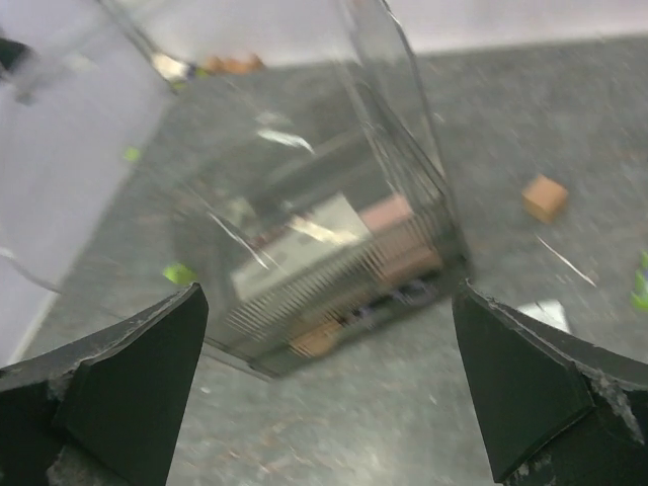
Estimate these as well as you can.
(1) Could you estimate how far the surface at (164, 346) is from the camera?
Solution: approx. 4.4 inches
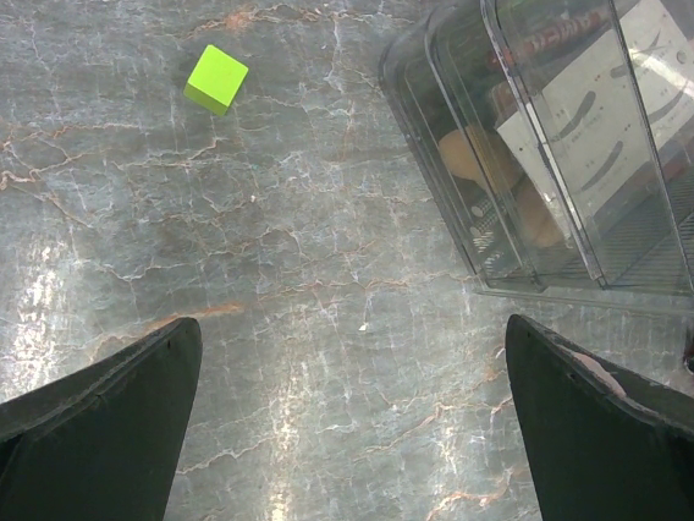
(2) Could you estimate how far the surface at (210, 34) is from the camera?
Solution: approx. 11.9 inches
